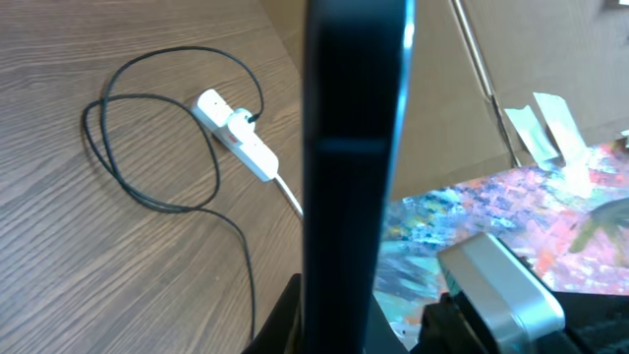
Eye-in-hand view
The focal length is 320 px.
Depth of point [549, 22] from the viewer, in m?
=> 0.684 meters.
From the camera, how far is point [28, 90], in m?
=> 0.363 meters.
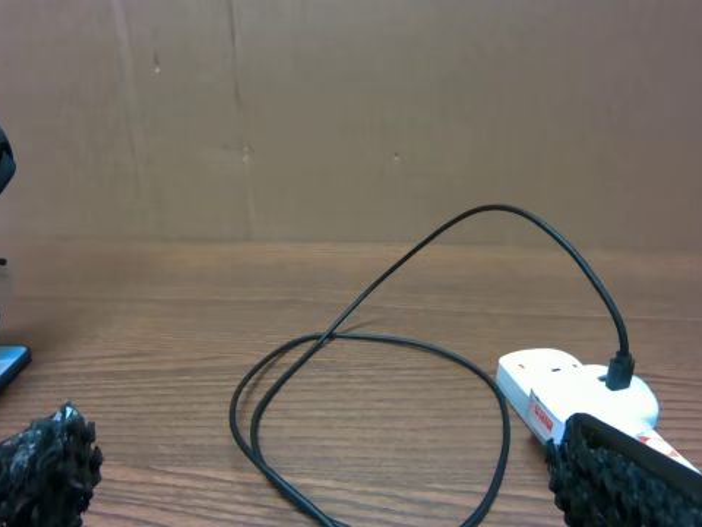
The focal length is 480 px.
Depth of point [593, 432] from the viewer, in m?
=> 0.086 meters.
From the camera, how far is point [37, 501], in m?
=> 0.075 meters.
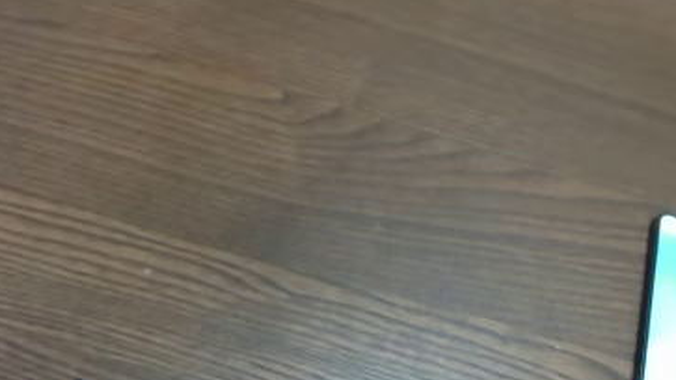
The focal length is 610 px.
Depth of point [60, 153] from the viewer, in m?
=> 0.357 meters.
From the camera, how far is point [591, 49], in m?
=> 0.478 meters.
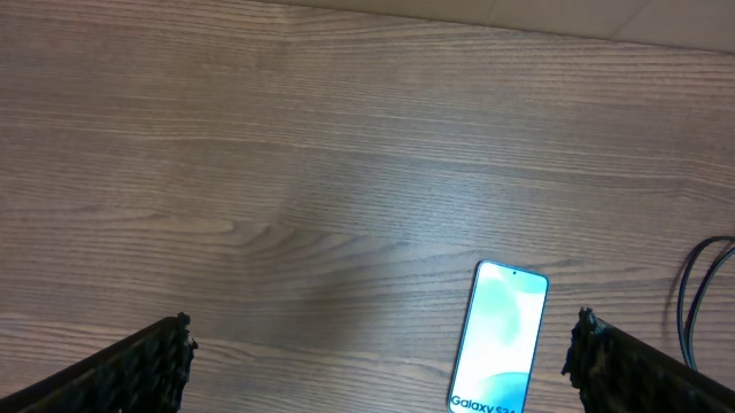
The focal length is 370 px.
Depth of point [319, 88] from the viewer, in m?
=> 0.415 meters.
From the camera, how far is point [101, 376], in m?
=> 0.064 meters.
